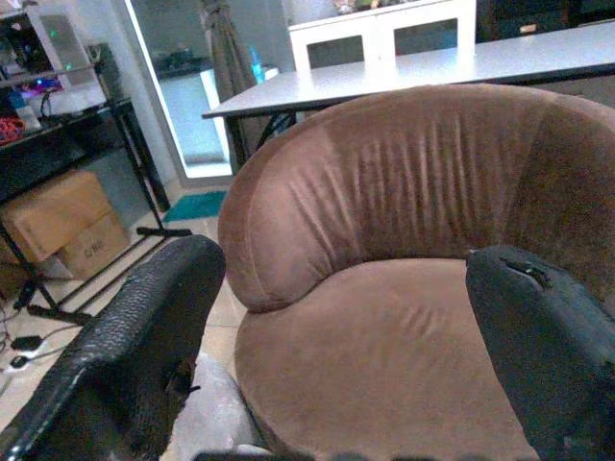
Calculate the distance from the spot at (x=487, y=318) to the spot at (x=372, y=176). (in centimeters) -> 81.1 cm
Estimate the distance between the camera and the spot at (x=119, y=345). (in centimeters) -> 6.6 cm
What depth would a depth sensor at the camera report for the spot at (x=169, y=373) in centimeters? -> 7.2 cm
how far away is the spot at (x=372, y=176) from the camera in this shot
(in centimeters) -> 88.3 cm
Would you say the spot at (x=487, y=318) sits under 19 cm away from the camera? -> yes
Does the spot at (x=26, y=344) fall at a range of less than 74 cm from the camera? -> no
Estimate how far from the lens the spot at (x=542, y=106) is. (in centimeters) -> 76.8 cm
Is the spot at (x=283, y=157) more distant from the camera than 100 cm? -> no
